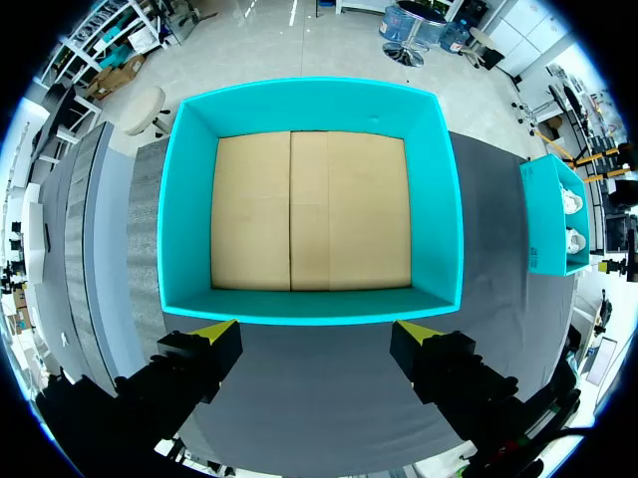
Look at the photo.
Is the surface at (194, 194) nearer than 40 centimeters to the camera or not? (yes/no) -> yes
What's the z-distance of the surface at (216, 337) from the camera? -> 7.4 centimeters
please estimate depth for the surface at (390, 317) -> 20.8 centimeters
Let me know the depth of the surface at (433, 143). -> 24.3 centimeters
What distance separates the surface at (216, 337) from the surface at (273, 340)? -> 30.3 centimeters
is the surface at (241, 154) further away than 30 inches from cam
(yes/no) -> no
